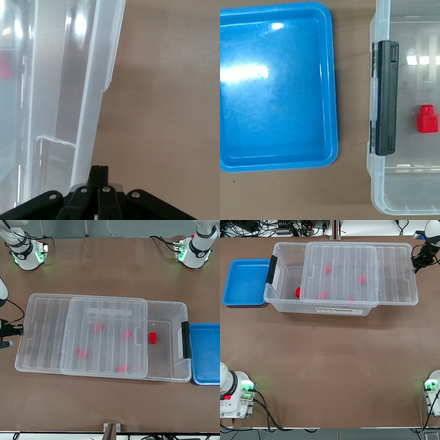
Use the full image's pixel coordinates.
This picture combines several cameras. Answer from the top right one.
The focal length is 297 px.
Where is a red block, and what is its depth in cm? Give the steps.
Position in the image: (426, 119)
Edges: (427, 105), (427, 133)
Apparent span = 133 - 105 = 28 px
Physical span ≈ 5.8 cm
Distance = focal length · physical span / apparent span = 297 · 5.8 / 28 = 61.5 cm
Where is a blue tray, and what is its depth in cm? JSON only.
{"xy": [270, 85], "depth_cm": 63.0}
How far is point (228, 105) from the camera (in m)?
0.637
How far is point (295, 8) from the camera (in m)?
0.578
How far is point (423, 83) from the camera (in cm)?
62.2
